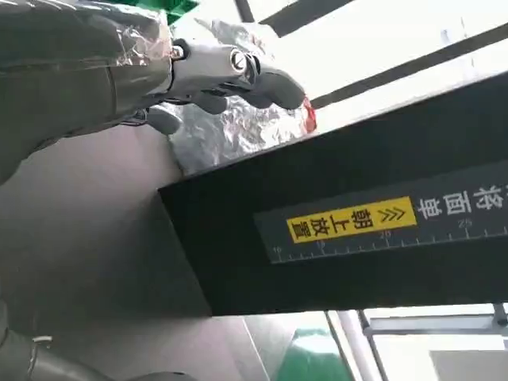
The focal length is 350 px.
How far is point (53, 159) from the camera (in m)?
0.25
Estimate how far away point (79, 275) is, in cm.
23.8
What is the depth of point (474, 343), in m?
1.60
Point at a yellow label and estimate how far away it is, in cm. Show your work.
Position in the image: (387, 214)
Edges: (290, 233), (413, 210)
Span in the image = sqrt((413 - 290)^2 + (233 - 210)^2) = 125 px
Actual span: about 8.5 cm
Depth = focal length * actual span / span in the image = 350 * 8.5 / 125 = 23.8 cm
